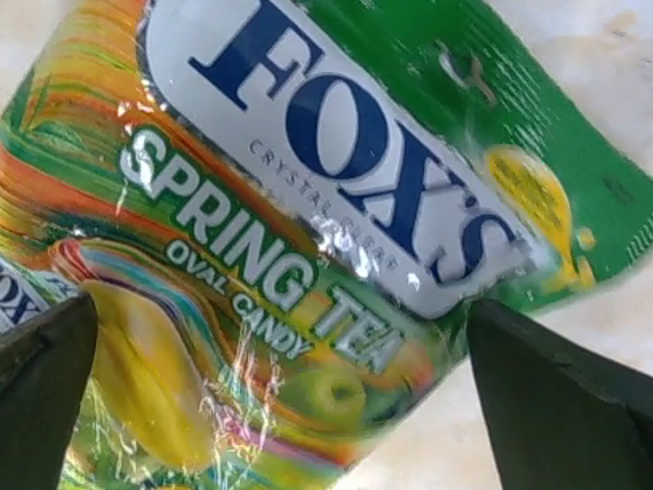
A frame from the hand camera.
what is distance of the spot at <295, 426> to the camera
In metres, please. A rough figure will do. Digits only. 0.14
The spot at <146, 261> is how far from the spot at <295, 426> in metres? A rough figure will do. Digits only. 0.05
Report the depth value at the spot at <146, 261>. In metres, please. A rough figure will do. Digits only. 0.13
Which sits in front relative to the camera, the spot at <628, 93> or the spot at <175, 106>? spot at <175, 106>
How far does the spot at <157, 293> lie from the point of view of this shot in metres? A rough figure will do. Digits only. 0.13
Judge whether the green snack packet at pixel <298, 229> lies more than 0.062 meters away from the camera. yes
